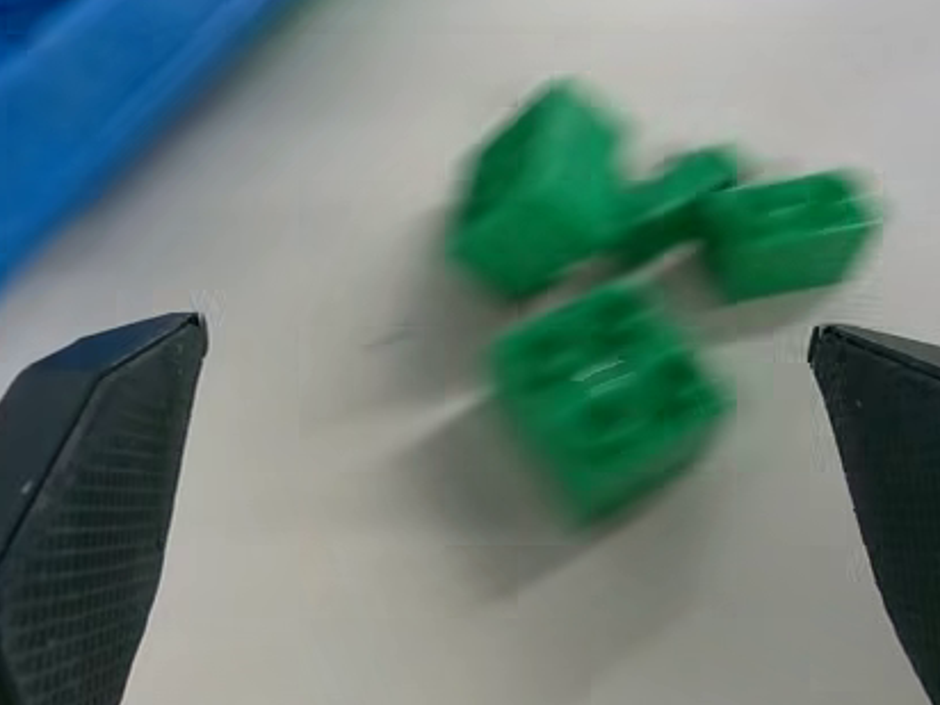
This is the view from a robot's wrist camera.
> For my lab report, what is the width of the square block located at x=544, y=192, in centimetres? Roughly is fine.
4 cm.
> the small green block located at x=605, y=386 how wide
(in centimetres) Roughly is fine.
3 cm.
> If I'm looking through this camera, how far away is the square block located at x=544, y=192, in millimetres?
166 mm.
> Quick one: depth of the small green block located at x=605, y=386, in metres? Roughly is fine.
0.15 m.
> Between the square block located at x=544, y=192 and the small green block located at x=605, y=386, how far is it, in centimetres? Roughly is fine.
4 cm.
